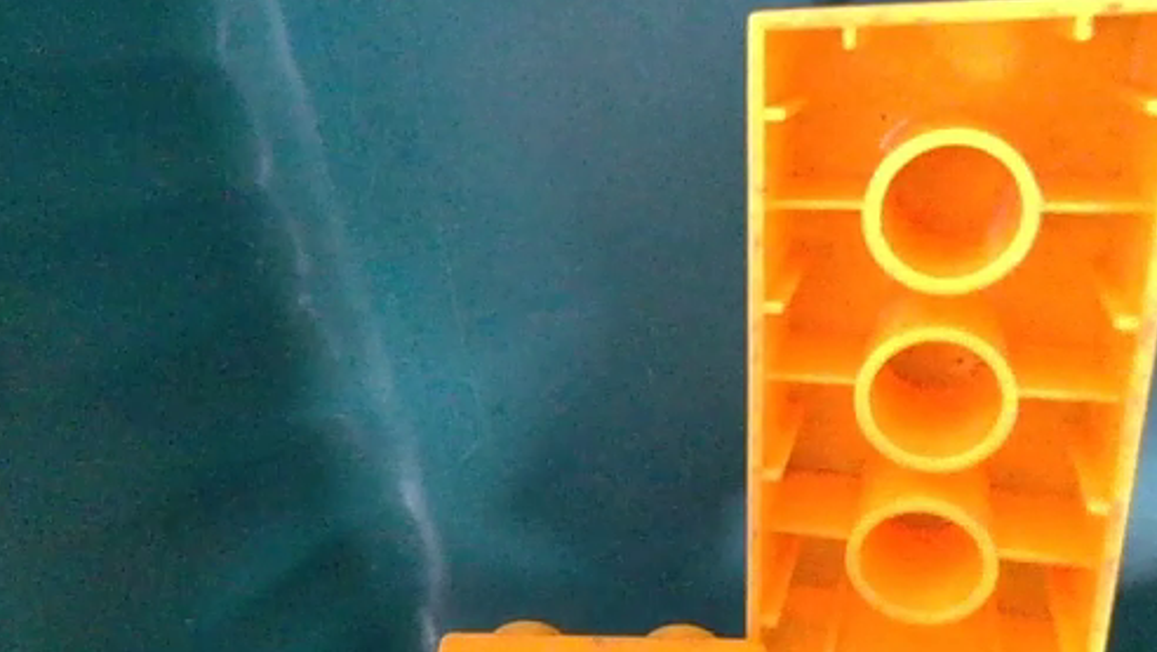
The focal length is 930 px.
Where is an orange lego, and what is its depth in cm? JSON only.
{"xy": [1002, 321], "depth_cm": 8.5}
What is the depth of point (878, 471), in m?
0.09
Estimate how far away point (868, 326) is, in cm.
8.9
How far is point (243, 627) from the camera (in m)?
0.11
